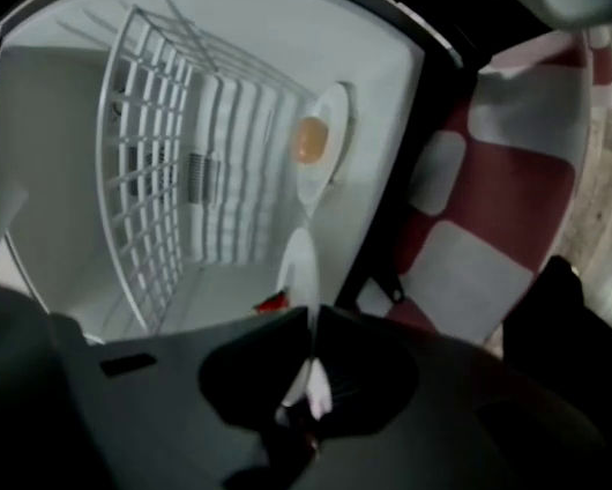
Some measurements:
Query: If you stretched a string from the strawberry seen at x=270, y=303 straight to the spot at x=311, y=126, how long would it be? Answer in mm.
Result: around 194 mm
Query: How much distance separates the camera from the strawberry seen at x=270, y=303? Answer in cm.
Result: around 17.0 cm
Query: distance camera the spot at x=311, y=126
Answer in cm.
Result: around 16.7 cm
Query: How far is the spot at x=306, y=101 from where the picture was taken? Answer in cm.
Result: around 22.3 cm
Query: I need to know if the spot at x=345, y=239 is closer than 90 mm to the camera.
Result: no
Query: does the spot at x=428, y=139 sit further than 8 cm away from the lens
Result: yes
